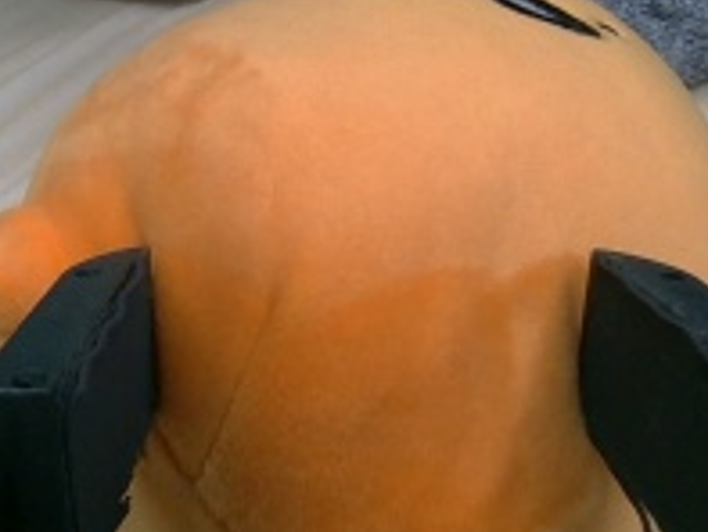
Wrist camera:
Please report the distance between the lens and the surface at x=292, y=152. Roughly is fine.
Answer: 4 inches
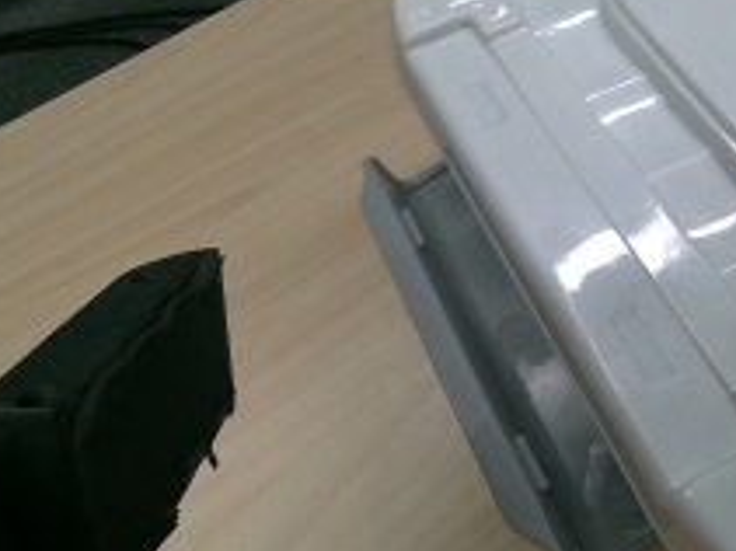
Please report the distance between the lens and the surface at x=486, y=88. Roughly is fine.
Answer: 6 inches
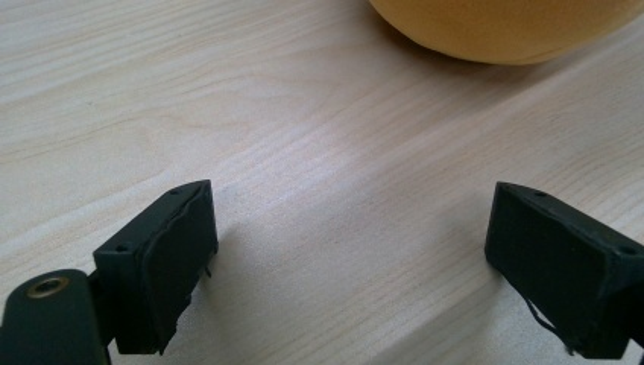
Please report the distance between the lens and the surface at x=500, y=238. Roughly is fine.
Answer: 3 inches
